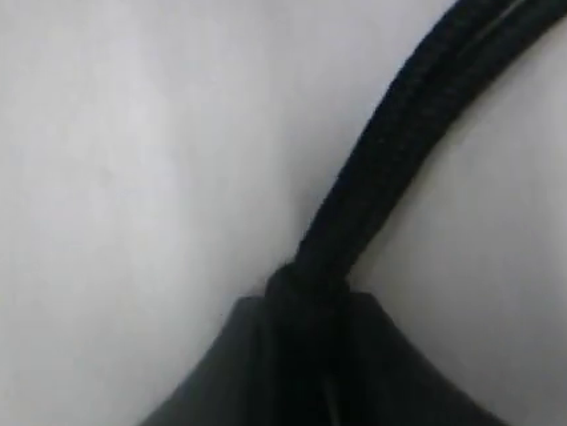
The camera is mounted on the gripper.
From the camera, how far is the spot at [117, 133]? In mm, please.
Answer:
Depth: 131 mm.
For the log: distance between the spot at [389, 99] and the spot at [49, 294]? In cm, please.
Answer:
Straight line: 7.8 cm.
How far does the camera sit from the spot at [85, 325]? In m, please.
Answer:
I'd estimate 0.135 m.
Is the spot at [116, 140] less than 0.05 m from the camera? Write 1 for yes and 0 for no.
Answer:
0
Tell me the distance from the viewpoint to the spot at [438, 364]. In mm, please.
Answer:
About 127 mm from the camera.
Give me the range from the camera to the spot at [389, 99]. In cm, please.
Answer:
Around 11.8 cm.
